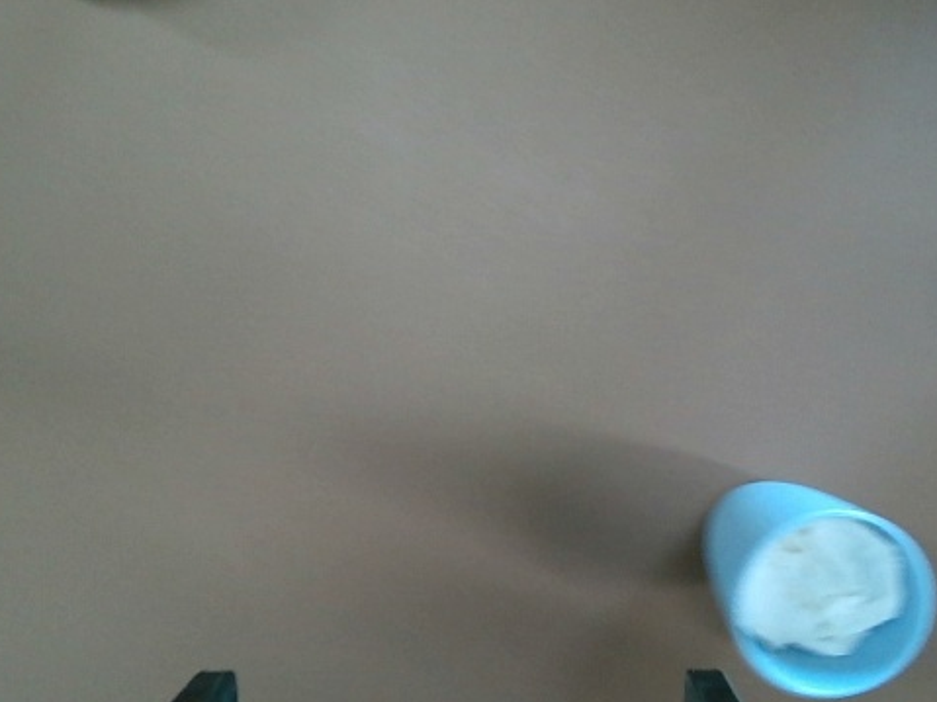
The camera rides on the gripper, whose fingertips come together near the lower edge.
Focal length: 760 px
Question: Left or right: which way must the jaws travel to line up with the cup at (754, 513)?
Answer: right

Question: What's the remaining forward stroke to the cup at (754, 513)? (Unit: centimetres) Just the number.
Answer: 17.5

